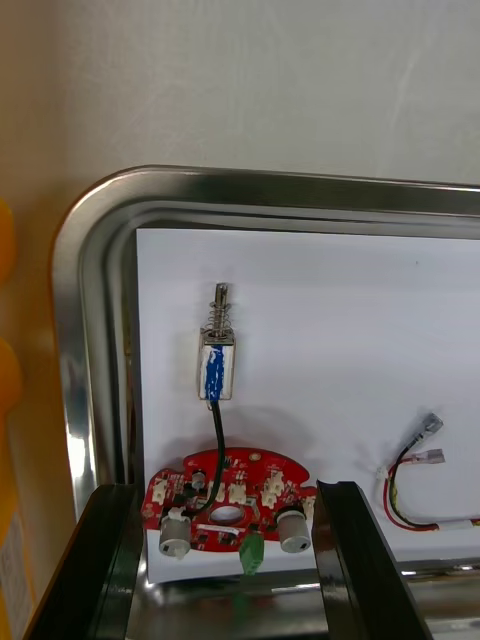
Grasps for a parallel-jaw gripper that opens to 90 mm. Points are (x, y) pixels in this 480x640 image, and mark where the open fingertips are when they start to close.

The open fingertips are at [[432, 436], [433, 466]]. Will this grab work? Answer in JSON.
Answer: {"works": true}

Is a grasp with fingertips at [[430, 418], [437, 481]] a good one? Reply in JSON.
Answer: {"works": true}

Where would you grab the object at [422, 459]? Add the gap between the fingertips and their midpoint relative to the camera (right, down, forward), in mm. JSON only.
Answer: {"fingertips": [[423, 483], [425, 422]], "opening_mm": 44, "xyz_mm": [109, 81, 219]}

